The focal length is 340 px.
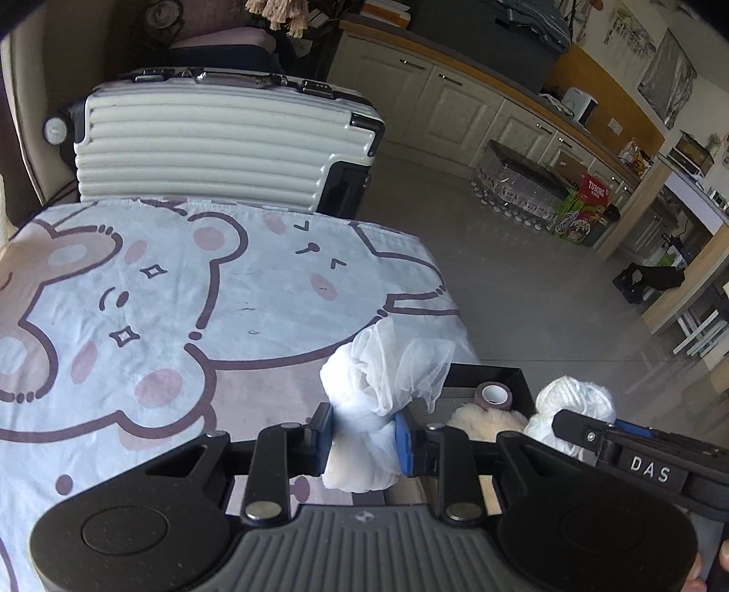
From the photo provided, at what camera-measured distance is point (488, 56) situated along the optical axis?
1051 millimetres

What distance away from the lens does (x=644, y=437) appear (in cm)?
10.8

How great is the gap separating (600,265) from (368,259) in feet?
5.32

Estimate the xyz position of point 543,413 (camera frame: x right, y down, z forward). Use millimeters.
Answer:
(121, 54, 201)

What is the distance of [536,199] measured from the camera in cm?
123.9

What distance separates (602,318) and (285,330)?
125.7 centimetres

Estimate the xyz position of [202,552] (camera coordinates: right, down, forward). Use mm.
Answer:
(-28, 39, 45)

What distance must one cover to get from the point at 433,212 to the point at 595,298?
794 millimetres

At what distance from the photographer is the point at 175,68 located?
1.245 ft

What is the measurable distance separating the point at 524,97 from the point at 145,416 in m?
1.61

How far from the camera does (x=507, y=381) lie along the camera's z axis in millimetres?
376

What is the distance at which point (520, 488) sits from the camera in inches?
2.65

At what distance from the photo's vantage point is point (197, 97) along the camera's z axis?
0.33m

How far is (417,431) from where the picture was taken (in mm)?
110

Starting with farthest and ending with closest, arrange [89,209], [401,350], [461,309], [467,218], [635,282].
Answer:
[635,282], [467,218], [461,309], [89,209], [401,350]

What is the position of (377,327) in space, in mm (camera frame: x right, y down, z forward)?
(6, -2, 151)

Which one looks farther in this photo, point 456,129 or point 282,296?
point 456,129

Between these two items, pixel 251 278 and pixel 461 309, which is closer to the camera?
pixel 251 278

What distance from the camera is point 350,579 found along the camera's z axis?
0.04 m

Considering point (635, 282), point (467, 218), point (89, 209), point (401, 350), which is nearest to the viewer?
point (401, 350)

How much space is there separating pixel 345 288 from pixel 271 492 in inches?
15.36

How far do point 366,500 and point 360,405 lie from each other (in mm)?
174

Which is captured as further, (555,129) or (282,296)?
(555,129)
